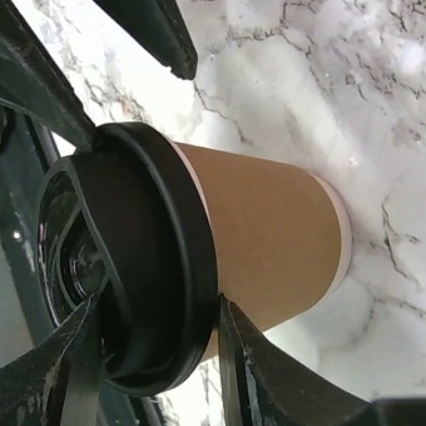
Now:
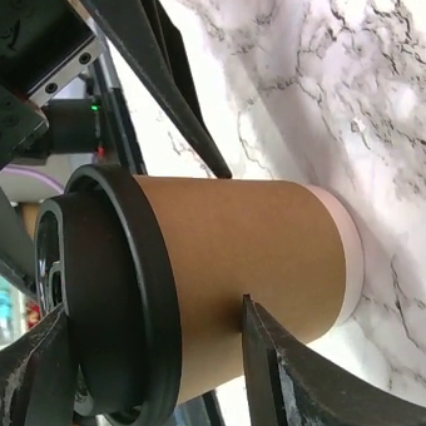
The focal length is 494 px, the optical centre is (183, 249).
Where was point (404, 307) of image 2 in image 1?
[393, 243]
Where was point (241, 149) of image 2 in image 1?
[195, 99]
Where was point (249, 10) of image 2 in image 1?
out of view
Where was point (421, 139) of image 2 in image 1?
out of view
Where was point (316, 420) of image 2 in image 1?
on the gripper
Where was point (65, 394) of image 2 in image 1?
on the gripper
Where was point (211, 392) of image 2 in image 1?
hidden
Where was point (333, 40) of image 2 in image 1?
out of view
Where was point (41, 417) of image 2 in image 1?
on the gripper
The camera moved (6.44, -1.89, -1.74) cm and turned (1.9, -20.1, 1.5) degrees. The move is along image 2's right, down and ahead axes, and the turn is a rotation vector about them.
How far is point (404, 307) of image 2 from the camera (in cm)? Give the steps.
Match in image 1: (393, 243)
Lens distortion: small
Without the rotation = (393, 243) rotated by (-1.9, 20.1, -1.5) degrees = (646, 251)
Shift in x = 646 - 404 = 242 px
Pixels from centre = 646 - 183 = 463 px
Depth = (focal length × move right - pixels from centre × move ahead) / shift = (494 × 6.44 - 463 × (-1.74)) / 242 = (3181.36 - (-805.62)) / 242 = 3986.98 / 242 = 16.5 cm
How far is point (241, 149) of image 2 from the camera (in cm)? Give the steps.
Match in image 1: (195, 99)
Lens distortion: small
Without the rotation = (195, 99) rotated by (-1.9, 20.1, -1.5) degrees = (372, 104)
Shift in x = 372 - 241 = 131 px
Pixels from centre = 372 - 183 = 189 px
Depth = (focal length × move right - pixels from centre × move ahead) / shift = (494 × 6.44 - 189 × (-1.74)) / 131 = (3181.36 - (-328.86)) / 131 = 3510.22 / 131 = 26.8 cm
